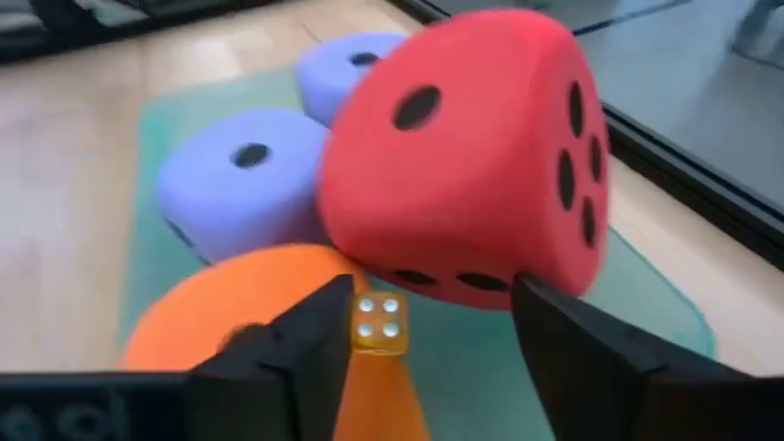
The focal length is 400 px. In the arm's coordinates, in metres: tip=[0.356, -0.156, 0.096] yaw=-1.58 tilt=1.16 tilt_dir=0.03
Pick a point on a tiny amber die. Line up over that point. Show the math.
Tiny amber die: at (376, 321)
Spot straight below the gripper: (432, 421)
Gap right in the picture ≈ -0.014 m
Gap up in the picture ≈ -0.013 m (measured in the arm's xy plane; from this camera angle, the point appears above the landing spot)
Picture right, in the arm's axes = (cos(yaw), sin(yaw)) = (cos(-1.58), sin(-1.58)) = (-0.009, -1.000)
Picture up, in the arm's axes = (-sin(yaw), cos(yaw)) = (1.000, -0.009)
Move = gap right · picture right + gap up · picture up = -0.014 · (-0.009, -1.000) + (-0.013) · (1.000, -0.009) = (-0.013, 0.014) m
New position = tip + move = (0.356, -0.156) + (-0.013, 0.014) = (0.343, -0.142) m
Distance to move = √((-0.013)² + 0.014²) = 0.019 m
Already lined up (within 0.02 m)? 0.019 < 0.02, so yes
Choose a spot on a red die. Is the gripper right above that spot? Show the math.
Red die: at (477, 159)
Spot straight below the gripper: (432, 421)
Gap right in the picture ≈ 0.013 m
Gap up in the picture ≈ 0.019 m
Picture right, in the arm's axes = (cos(yaw), sin(yaw)) = (cos(-1.58), sin(-1.58)) = (-0.009, -1.000)
Picture up, in the arm's axes = (-sin(yaw), cos(yaw)) = (1.000, -0.009)
Move = gap right · picture right + gap up · picture up = 0.013 · (-0.009, -1.000) + 0.019 · (1.000, -0.009) = (0.019, -0.013) m
New position = tip + move = (0.356, -0.156) + (0.019, -0.013) = (0.375, -0.169) m
Distance to move = √(0.019² + (-0.013)²) = 0.023 m
Lined up (within 0.02 m)? 0.023 ≥ 0.02, so no
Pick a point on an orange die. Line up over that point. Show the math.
Orange die: at (210, 305)
Spot straight below the gripper: (432, 421)
Gap right in the picture ≈ -0.069 m
Gap up in the picture ≈ 0.004 m
Picture right, in the arm's axes = (cos(yaw), sin(yaw)) = (cos(-1.58), sin(-1.58)) = (-0.009, -1.000)
Picture up, in the arm's axes = (-sin(yaw), cos(yaw)) = (1.000, -0.009)
Move = gap right · picture right + gap up · picture up = -0.069 · (-0.009, -1.000) + 0.004 · (1.000, -0.009) = (0.005, 0.069) m
New position = tip + move = (0.356, -0.156) + (0.005, 0.069) = (0.361, -0.087) m
Distance to move = √(0.005² + 0.069²) = 0.069 m
Already lined up (within 0.02 m)? 0.069 ≥ 0.02, so no
